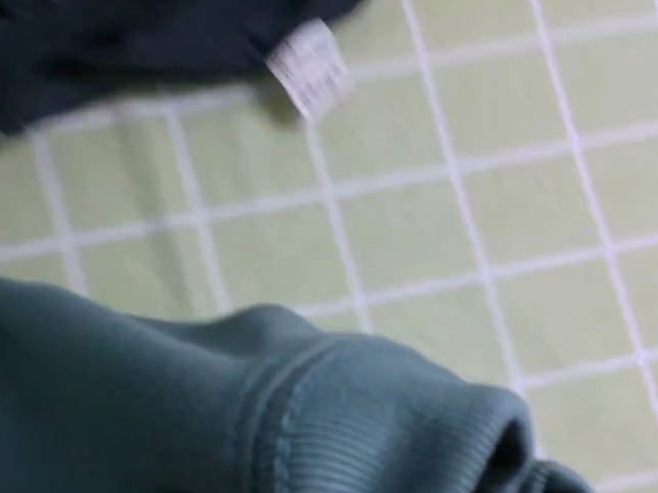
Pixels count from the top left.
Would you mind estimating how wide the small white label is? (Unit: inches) 0.9 inches
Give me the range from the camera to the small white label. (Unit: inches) 12.2 inches
